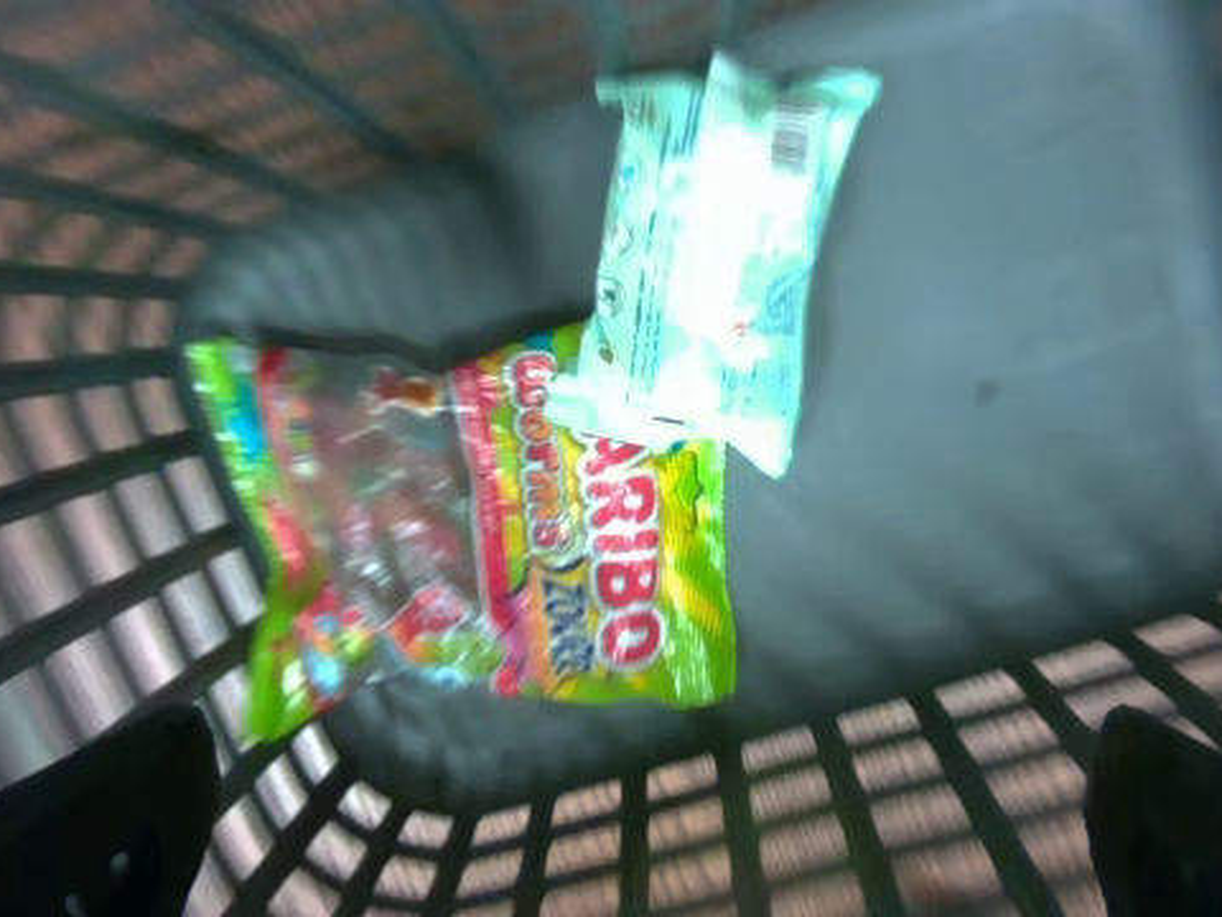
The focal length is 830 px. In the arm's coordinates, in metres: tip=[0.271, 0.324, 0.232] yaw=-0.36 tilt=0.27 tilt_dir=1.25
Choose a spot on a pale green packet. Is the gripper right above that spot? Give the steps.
Pale green packet: at (737, 141)
Spot straight below the gripper: (644, 459)
Gap right in the image: about 0.027 m
Gap up in the image: about 0.100 m
Image right, in the arm's axes = (cos(yaw), sin(yaw)) = (cos(-0.36), sin(-0.36)) = (0.936, -0.352)
Image up, in the arm's axes = (-sin(yaw), cos(yaw)) = (0.352, 0.936)
Move = gap right * image right + gap up * image up = 0.027 * (0.936, -0.352) + 0.100 * (0.352, 0.936) = (0.060, 0.084) m
Target = tip + move = (0.271, 0.324) + (0.060, 0.084) = (0.331, 0.408) m
Distance to move = sqrt(0.060^2 + 0.084^2) = 0.103 m
Lined up (within 0.02 m)? 0.103 >= 0.02, so no
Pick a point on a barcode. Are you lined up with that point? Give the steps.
Barcode: at (795, 113)
Spot straight below the gripper: (644, 459)
Gap right in the image: about 0.044 m
Gap up in the image: about 0.108 m
Image right, in the arm's axes = (cos(yaw), sin(yaw)) = (cos(-0.36), sin(-0.36)) = (0.936, -0.352)
Image up, in the arm's axes = (-sin(yaw), cos(yaw)) = (0.352, 0.936)
Move = gap right * image right + gap up * image up = 0.044 * (0.936, -0.352) + 0.108 * (0.352, 0.936) = (0.079, 0.086) m
Target = tip + move = (0.271, 0.324) + (0.079, 0.086) = (0.350, 0.410) m
Distance to move = sqrt(0.079^2 + 0.086^2) = 0.117 m
Lined up (within 0.02 m)? 0.117 >= 0.02, so no
